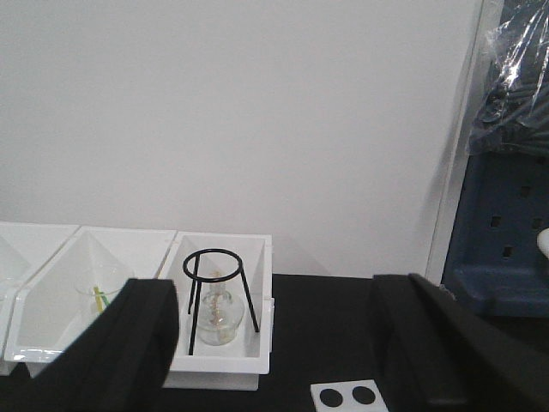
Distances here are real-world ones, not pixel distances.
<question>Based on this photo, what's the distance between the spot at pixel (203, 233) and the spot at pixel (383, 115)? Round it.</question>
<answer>Around 35 centimetres</answer>
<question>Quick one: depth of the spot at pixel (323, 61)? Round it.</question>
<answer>Around 66 centimetres</answer>
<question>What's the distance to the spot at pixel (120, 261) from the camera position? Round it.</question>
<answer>Around 72 centimetres</answer>
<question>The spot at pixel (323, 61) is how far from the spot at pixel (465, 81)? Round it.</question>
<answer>Around 22 centimetres</answer>
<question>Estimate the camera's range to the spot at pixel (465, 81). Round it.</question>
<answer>Around 66 centimetres</answer>
